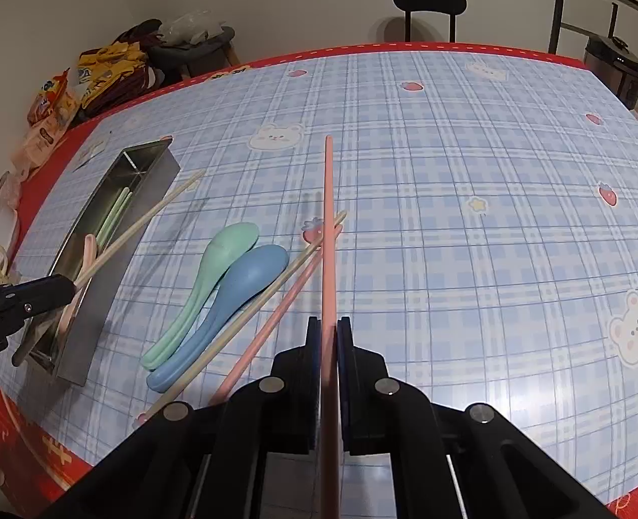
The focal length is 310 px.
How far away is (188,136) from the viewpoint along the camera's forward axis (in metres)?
0.379

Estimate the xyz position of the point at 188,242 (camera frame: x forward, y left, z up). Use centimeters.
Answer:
(27.1, 12.2, 1.5)

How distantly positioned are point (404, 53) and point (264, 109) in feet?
0.819

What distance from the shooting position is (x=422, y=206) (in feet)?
0.792

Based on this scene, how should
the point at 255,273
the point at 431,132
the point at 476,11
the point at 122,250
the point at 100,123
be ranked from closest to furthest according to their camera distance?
the point at 255,273 → the point at 122,250 → the point at 431,132 → the point at 100,123 → the point at 476,11

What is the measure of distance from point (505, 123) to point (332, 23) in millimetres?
1035

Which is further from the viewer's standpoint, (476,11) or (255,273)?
(476,11)

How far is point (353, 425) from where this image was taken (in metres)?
0.069

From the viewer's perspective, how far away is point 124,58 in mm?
712

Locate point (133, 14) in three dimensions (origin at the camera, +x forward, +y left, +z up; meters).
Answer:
(0.845, 0.827, 1.055)

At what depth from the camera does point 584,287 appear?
0.172m

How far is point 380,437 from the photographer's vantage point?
0.066 m

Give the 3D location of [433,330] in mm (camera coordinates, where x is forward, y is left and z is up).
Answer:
(188, -74, -47)

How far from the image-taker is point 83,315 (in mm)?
212

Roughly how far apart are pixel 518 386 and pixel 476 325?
5.2 cm

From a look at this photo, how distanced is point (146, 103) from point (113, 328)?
501 mm

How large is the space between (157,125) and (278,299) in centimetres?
40.1

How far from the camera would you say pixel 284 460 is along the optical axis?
16.2cm

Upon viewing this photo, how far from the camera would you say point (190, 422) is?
64 millimetres

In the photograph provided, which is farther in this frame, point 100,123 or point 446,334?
point 100,123

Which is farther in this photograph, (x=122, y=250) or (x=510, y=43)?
(x=510, y=43)

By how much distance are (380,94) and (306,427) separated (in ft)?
1.235

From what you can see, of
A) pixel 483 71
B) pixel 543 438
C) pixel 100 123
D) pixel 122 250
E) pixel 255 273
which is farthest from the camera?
pixel 100 123
